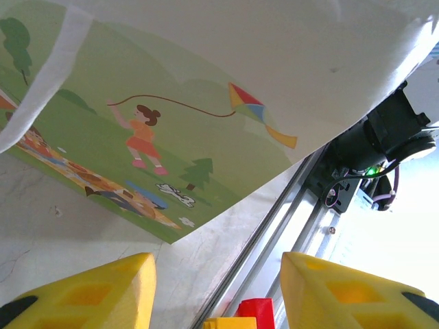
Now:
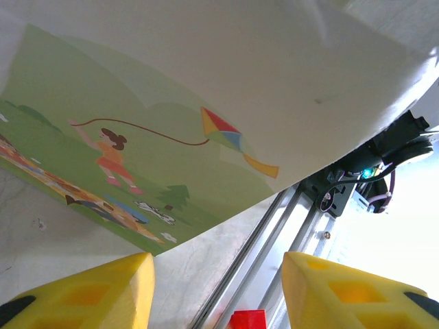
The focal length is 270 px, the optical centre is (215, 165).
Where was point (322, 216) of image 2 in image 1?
[327, 212]
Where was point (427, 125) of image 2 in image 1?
[428, 121]
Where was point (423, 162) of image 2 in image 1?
[425, 161]
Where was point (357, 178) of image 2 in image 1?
[362, 175]
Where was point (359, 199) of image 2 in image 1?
[363, 196]
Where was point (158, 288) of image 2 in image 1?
[168, 276]
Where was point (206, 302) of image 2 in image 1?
[215, 291]
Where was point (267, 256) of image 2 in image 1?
[274, 248]
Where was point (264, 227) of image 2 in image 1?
[270, 221]
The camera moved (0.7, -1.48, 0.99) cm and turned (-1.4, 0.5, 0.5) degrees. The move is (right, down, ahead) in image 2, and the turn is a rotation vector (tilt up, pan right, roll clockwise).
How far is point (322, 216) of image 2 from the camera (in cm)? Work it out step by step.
Same point in image 1: (327, 212)
Lens distortion: small
Corrected for the turn = (327, 212) rotated by (1.4, -0.5, -0.5) degrees = (324, 204)
Disparity in y = 204 - 216 = -12 px
Pixels from centre = 204 - 165 = 39 px
Depth = (focal length * move down - pixels from centre * move ahead) / disparity = (270 * (-1.48) - 39 * 0.99) / (-12) = (-399.6 - 38.61) / (-12) = -438.21 / (-12) = 36.5 cm
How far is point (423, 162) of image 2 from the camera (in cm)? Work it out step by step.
Same point in image 1: (425, 161)
Lens distortion: small
Corrected for the turn = (425, 161) rotated by (1.4, -0.5, -0.5) degrees = (421, 153)
Disparity in y = 153 - 162 = -9 px, too small to triangulate
Depth by eye ≈ 51.4 cm
